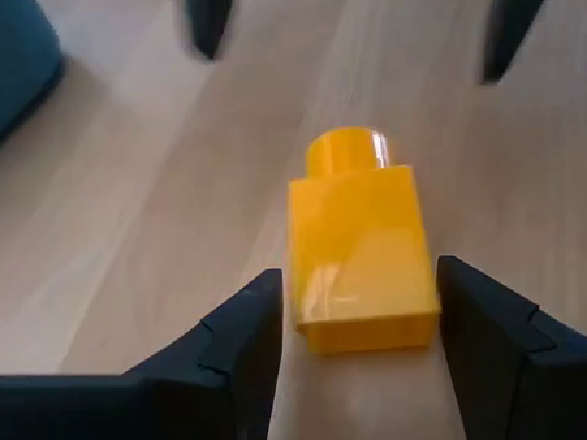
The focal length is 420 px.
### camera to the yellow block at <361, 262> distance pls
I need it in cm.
About 9.6cm.

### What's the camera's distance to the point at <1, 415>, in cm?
About 3.4cm.

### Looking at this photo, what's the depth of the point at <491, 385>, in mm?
About 68mm.

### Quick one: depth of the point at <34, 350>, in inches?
About 5.3in.

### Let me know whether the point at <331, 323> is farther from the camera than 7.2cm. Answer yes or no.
Yes.

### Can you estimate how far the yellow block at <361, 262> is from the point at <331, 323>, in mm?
About 15mm.

